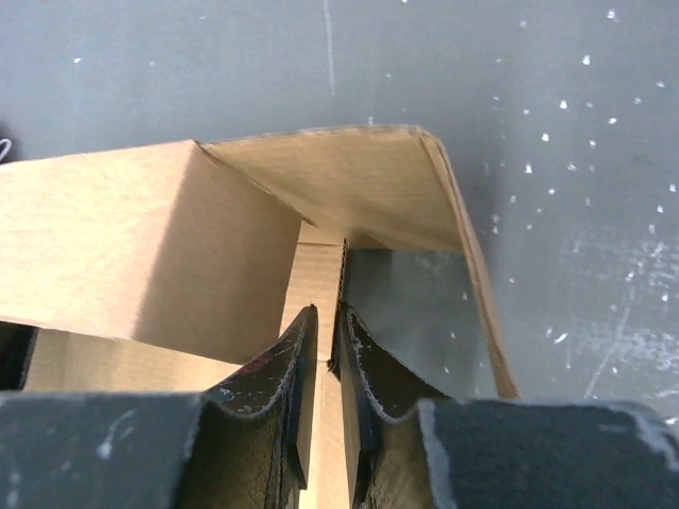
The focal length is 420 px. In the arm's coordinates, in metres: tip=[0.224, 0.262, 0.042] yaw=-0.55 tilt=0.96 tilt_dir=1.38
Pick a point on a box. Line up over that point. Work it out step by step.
Box: pixel (161, 262)
Spot straight below the gripper: (329, 314)
Offset right in the picture ≈ -0.006 m
Offset up in the picture ≈ 0.019 m
Picture right, in the arm's axes = (cos(yaw), sin(yaw)) = (cos(-0.55), sin(-0.55)) = (0.853, -0.523)
Picture up, in the arm's axes = (-sin(yaw), cos(yaw)) = (0.523, 0.853)
Move = offset right × picture right + offset up × picture up = -0.006 × (0.853, -0.523) + 0.019 × (0.523, 0.853) = (0.005, 0.019) m
Goal = tip + move = (0.224, 0.262) + (0.005, 0.019) = (0.229, 0.281) m
Distance to move = √(0.005² + 0.019²) = 0.01965 m
Lined up already (within 0.02 m)? 0.01965 < 0.02, so yes
